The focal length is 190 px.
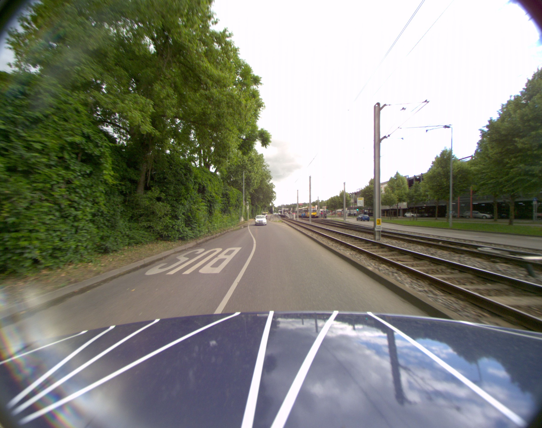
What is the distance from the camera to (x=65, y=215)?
4686 mm

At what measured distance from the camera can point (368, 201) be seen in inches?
2143

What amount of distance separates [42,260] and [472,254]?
1275 centimetres

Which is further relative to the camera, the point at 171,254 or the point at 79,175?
the point at 171,254

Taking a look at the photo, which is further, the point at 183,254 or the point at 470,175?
the point at 470,175

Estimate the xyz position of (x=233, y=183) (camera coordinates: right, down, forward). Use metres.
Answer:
(-10.35, -8.73, 51.13)

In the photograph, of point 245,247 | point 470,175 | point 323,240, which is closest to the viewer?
point 245,247

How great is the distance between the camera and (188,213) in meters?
10.7

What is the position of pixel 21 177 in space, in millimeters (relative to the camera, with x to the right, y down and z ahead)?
(-5310, -806, 4029)

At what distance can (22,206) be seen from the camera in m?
3.92

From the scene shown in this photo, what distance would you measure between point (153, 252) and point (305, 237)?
28.0 feet

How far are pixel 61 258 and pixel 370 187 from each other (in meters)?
59.8

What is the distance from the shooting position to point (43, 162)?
13.8ft

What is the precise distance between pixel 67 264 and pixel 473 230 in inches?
1112

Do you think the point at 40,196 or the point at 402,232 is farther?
the point at 402,232

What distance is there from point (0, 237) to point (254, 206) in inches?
2148

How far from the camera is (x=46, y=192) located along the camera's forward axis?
14.4 ft

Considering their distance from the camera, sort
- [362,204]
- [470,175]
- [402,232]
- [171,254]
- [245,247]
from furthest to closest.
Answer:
1. [362,204]
2. [470,175]
3. [402,232]
4. [245,247]
5. [171,254]

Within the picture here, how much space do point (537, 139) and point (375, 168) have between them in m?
15.0

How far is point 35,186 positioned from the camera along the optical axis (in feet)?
13.3

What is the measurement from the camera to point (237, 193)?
24.6 m

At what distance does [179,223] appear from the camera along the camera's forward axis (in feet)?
32.3

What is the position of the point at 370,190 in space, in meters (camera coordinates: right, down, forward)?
(27.76, -7.25, 53.54)
